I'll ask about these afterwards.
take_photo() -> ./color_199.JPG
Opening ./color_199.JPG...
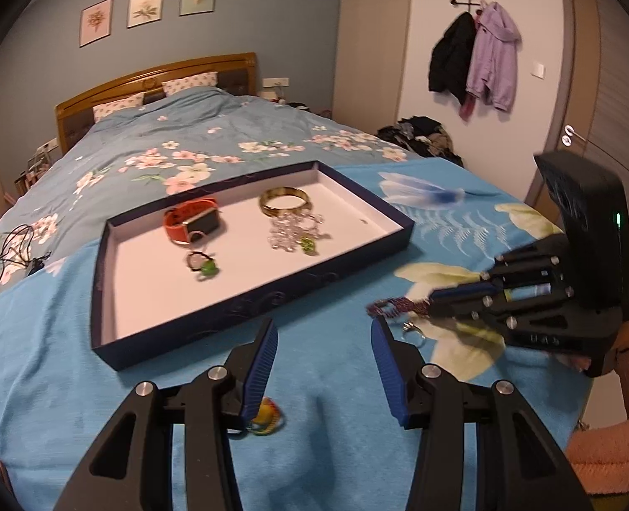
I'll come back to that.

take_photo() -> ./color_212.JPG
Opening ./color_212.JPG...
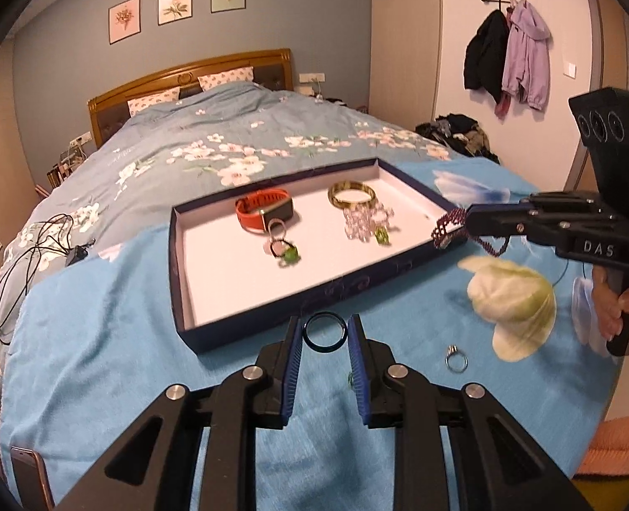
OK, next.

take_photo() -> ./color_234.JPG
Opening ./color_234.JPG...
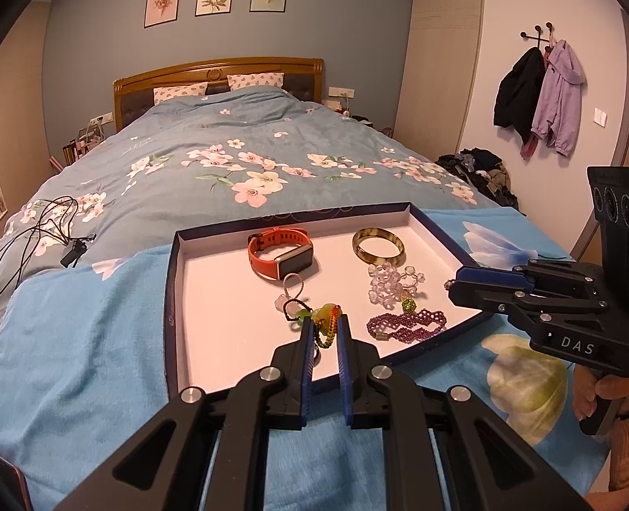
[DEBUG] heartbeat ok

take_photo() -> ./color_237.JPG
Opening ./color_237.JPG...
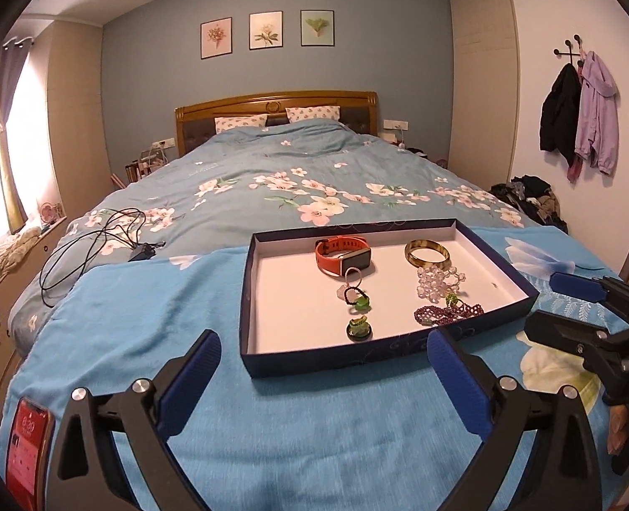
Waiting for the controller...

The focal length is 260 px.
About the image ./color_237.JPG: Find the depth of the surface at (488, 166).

1.8 m

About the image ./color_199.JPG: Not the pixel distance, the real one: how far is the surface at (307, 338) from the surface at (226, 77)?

2.2 m

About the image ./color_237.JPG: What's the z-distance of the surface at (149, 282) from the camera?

0.3 m

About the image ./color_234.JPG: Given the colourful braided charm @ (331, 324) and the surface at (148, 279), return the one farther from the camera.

The surface at (148, 279)

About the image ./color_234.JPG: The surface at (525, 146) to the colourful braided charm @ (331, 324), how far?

1.8 m

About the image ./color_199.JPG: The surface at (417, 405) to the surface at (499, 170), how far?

1.7 m

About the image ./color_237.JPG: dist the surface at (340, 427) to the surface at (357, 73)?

2.5 m

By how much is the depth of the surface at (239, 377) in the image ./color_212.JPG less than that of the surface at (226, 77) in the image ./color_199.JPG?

1.6 m

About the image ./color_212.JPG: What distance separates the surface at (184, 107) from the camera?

1.4 m

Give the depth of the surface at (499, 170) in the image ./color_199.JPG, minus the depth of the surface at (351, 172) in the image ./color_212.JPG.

0.9 m

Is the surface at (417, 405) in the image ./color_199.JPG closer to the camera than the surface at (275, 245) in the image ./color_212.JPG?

Yes

